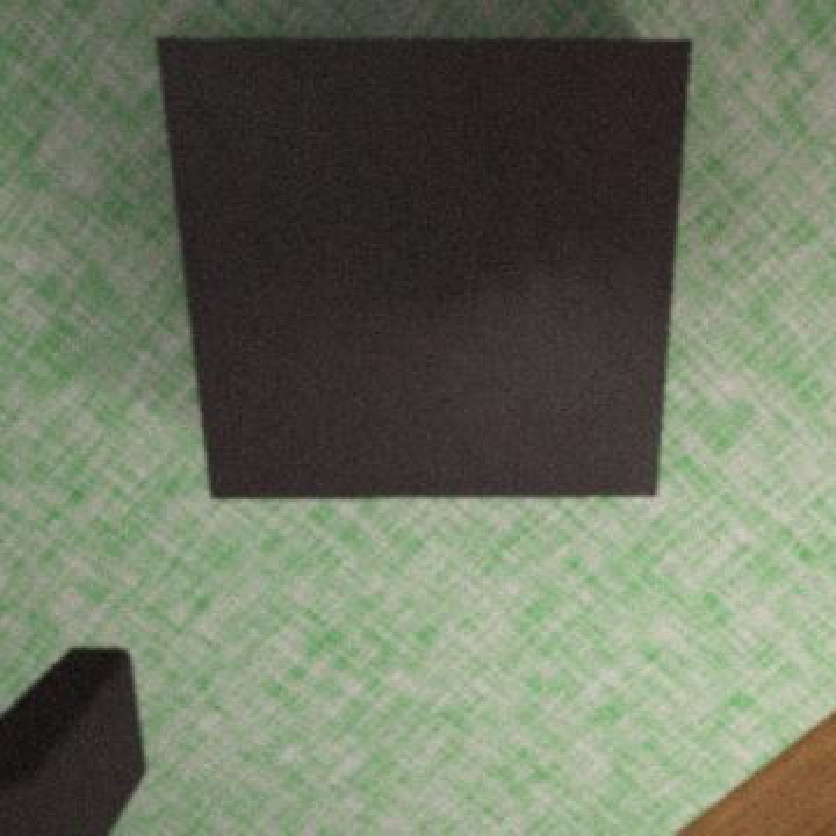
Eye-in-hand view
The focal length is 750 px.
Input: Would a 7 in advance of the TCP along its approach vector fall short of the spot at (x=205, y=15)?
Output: yes
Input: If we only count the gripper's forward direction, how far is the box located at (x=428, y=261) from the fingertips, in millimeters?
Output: 297 mm
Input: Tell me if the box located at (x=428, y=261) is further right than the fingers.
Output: no
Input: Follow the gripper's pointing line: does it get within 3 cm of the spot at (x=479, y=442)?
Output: no
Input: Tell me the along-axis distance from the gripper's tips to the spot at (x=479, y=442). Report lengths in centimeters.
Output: 29.9 cm
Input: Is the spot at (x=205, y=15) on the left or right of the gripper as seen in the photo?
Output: left
